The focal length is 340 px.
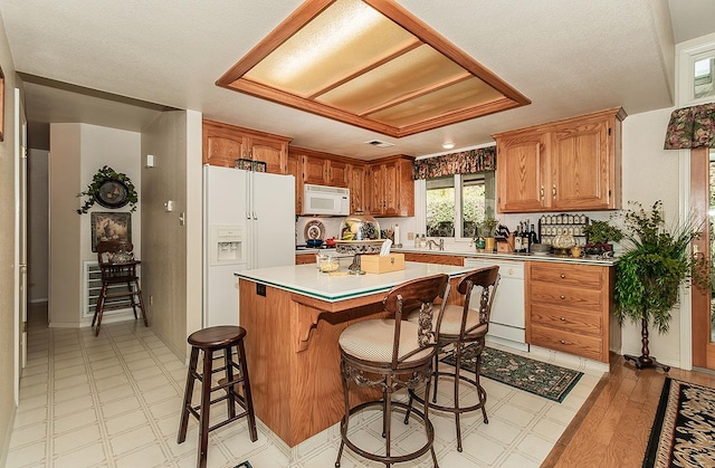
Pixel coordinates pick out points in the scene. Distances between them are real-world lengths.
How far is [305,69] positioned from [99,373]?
10.2ft

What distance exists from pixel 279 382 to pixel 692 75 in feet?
13.8

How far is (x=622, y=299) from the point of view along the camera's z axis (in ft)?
9.70

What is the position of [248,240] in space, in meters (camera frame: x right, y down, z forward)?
(-1.11, 0.07, 3.43)

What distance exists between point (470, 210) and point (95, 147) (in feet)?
16.7

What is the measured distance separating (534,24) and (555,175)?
2048mm

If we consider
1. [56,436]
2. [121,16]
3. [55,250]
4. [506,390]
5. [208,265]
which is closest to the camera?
[121,16]

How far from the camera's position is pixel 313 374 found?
1.96m

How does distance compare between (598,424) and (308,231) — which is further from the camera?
(308,231)

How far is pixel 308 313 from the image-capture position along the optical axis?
1.83 meters

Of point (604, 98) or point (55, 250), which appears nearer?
point (604, 98)

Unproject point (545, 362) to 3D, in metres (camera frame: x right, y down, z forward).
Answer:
(1.78, 1.22, 3.18)

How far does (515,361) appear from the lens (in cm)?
319

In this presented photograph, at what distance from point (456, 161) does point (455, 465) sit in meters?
3.71

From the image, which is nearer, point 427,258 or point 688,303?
point 688,303

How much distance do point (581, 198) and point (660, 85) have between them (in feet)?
3.50

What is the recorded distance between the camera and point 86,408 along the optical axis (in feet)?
7.80

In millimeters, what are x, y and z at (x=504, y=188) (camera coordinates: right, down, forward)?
(1681, -524, 3844)

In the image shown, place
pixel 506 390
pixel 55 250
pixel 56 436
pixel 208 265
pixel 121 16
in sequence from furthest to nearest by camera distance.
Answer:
pixel 55 250
pixel 208 265
pixel 506 390
pixel 56 436
pixel 121 16

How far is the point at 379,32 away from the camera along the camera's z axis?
2064 millimetres

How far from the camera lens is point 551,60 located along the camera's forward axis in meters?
2.20

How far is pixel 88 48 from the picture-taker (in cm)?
202

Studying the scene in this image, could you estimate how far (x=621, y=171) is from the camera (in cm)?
332
